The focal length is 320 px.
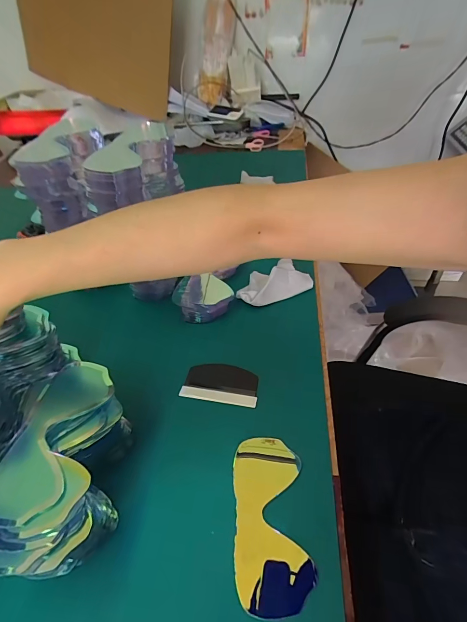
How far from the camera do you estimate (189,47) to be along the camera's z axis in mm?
900

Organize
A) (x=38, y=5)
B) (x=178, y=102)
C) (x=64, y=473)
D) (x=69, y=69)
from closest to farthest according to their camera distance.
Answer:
(x=64, y=473), (x=178, y=102), (x=38, y=5), (x=69, y=69)

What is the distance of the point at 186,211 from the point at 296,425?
0.835ft

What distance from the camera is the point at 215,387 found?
0.40 metres

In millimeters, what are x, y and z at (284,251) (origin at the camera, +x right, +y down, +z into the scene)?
(43, -50, 271)

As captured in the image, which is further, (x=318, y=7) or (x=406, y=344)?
(x=406, y=344)

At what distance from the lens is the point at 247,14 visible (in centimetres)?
91.0

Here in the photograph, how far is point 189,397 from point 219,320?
12.8cm

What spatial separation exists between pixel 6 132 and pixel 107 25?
0.45 m

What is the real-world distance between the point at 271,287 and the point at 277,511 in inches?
11.61

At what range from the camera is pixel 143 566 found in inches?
10.78

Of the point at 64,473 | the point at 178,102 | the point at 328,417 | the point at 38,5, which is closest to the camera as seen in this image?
the point at 64,473

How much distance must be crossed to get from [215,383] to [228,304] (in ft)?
0.40

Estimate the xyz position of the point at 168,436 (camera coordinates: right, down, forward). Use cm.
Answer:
(-7.1, 13.7, 35.3)

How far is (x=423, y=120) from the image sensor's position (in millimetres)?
1001

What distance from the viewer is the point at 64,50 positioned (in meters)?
1.15

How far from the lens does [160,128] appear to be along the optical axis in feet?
1.43

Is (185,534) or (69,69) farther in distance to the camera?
(69,69)

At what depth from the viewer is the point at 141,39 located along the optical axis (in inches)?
40.01

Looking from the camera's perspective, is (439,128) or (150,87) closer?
(439,128)

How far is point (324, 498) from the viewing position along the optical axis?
307 mm

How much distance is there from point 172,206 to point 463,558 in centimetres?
41.3

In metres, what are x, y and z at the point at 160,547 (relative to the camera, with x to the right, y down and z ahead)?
(-0.064, 0.206, 0.281)
